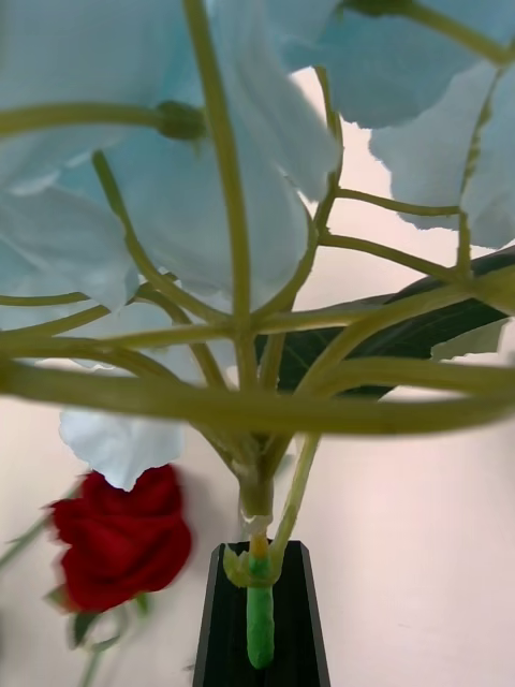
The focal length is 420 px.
Let me know the depth of the point at x=351, y=633. Answer in cm. Answer in JSON. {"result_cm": 24.6}
How far from the camera would you say the point at x=57, y=574 is in cm? Answer in JSON. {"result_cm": 34.5}
Tell me the distance from the viewpoint to the point at x=59, y=667. Answer in cm. Answer in JSON. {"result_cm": 34.2}
Given the point at x=133, y=612 and the point at x=410, y=556, return the one closer to the camera. Answer in JSON. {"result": "point at x=410, y=556"}
Any idea how far the point at x=490, y=443 is from the point at x=57, y=574 in cm? Answer in JSON. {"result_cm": 34.2}
In this picture, how far from the camera is the point at x=97, y=559 in cm? Answer in JSON. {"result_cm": 24.3}
Estimate, in the real 3D scene, the distance from the point at x=59, y=667 to the point at x=97, y=559. Answer in cm. Answer in JSON. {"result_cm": 18.3}
What distance separates the point at x=490, y=443 from the camera in cm? Answer in JSON. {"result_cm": 22.0}
